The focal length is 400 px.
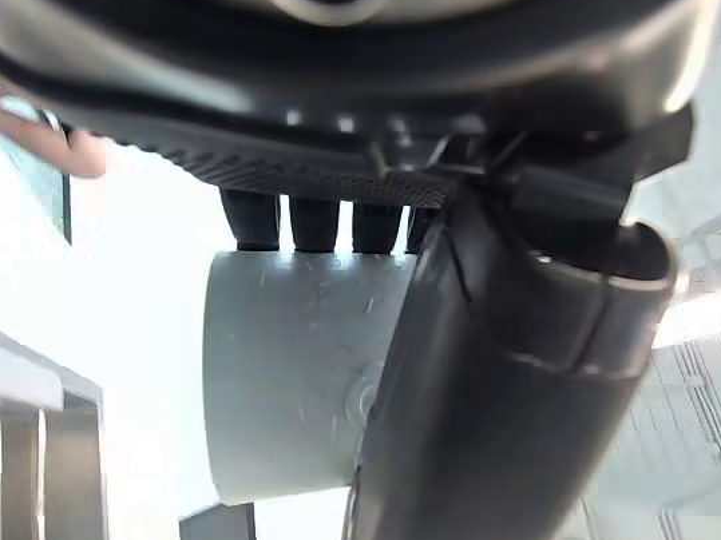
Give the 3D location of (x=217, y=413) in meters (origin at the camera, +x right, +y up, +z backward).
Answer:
(-0.035, -0.036, -0.101)

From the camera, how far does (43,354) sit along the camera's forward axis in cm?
33.9

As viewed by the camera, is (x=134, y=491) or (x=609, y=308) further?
(x=134, y=491)

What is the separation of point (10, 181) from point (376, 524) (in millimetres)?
383

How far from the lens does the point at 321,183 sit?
0.077 meters

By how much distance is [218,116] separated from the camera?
0.052 m

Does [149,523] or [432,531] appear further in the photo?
[149,523]

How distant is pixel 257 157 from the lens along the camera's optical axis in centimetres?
6.1

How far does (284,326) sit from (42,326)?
13.28 inches

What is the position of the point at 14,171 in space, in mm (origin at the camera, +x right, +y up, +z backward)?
(-265, 75, -331)

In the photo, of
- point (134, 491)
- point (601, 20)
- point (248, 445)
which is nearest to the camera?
point (601, 20)

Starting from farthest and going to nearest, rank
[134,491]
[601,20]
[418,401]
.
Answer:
[134,491], [418,401], [601,20]

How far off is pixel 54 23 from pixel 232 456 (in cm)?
9.2

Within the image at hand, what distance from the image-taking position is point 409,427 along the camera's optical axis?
6.6 centimetres

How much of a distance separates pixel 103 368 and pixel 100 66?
52.6cm

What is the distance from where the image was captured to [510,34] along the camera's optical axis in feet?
0.142

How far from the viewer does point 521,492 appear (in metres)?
0.063

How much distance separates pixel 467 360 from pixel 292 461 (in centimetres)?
6.6

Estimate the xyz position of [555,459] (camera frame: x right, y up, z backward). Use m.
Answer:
(0.031, -0.030, -0.061)

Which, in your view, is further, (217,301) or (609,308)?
(217,301)

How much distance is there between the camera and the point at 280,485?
102 millimetres

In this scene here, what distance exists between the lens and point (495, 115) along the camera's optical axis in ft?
0.165
